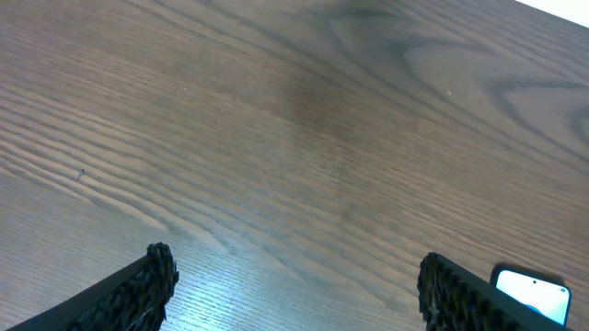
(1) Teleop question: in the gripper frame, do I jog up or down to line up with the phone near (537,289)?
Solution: Down.
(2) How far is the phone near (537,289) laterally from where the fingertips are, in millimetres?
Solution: Right 233 millimetres.
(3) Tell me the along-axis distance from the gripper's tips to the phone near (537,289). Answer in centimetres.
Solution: 13.4 centimetres.
